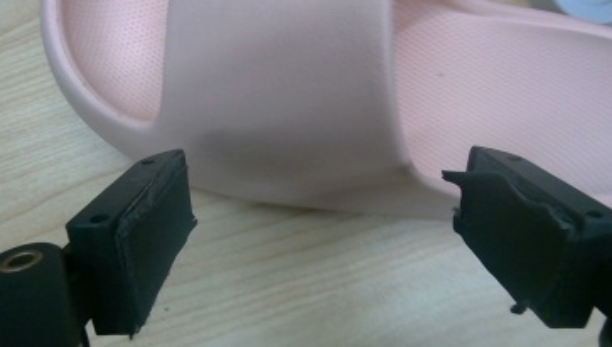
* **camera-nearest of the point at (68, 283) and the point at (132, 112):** the point at (68, 283)
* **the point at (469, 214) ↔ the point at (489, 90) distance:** 0.08m
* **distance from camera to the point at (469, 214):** 0.10m
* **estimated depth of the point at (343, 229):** 0.16m
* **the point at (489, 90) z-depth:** 0.16m
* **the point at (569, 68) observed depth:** 0.16m
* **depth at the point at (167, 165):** 0.09m
